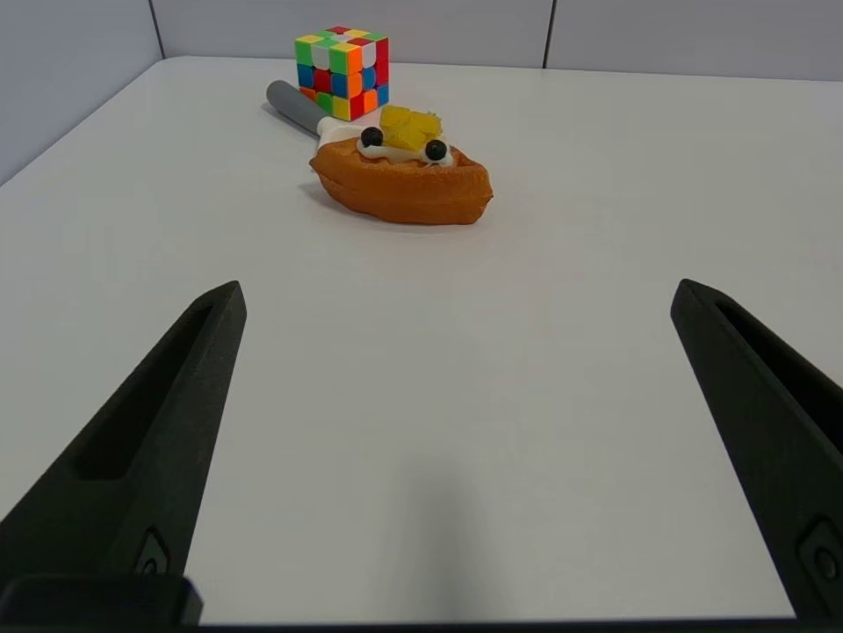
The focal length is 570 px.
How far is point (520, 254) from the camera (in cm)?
33.0
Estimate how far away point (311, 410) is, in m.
0.240
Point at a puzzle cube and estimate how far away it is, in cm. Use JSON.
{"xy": [339, 54], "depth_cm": 43.7}
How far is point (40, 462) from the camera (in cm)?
21.6
